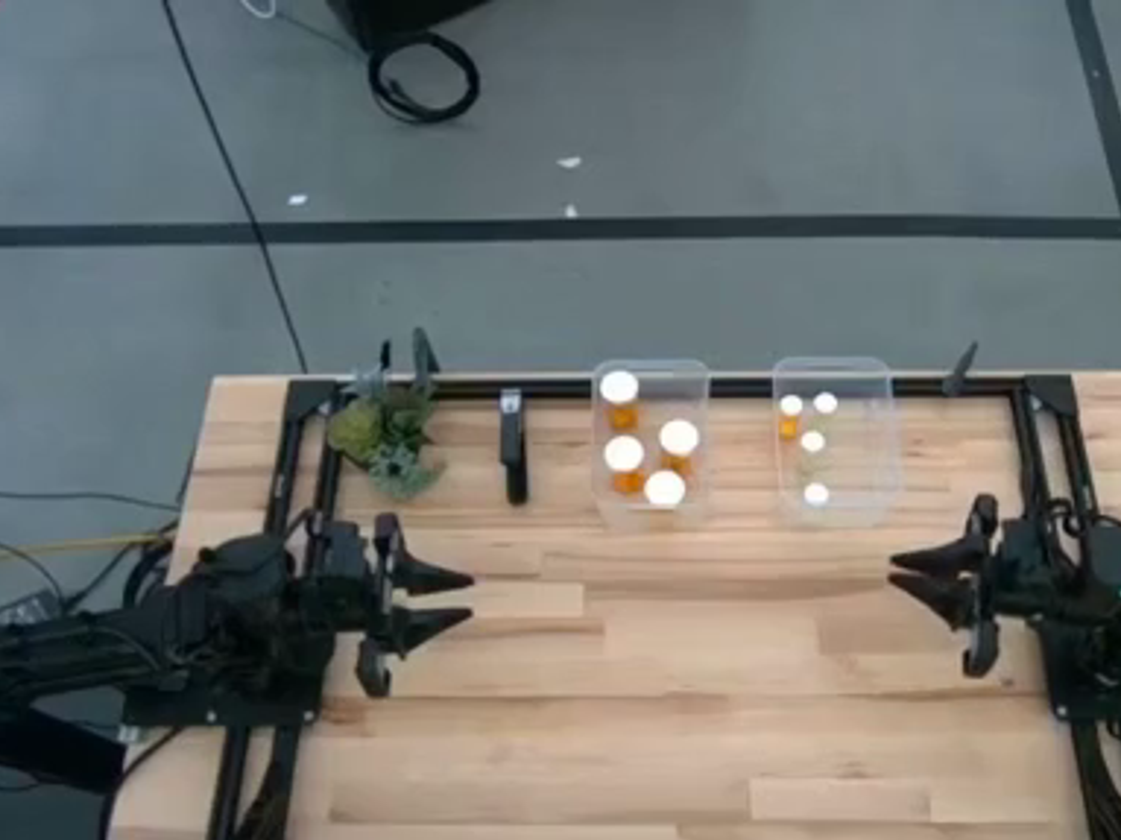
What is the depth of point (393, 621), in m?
0.85
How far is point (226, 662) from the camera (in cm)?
90.0
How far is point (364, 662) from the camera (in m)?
0.82
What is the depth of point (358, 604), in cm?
85.5
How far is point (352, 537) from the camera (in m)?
0.84
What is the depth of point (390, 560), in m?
0.91
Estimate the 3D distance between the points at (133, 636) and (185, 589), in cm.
6.0
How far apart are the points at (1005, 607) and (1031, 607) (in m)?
0.02
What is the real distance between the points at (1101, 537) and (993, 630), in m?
0.12
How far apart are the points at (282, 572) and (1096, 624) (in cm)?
74.1
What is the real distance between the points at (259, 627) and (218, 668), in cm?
8.1
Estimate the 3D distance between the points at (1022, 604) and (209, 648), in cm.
75.0
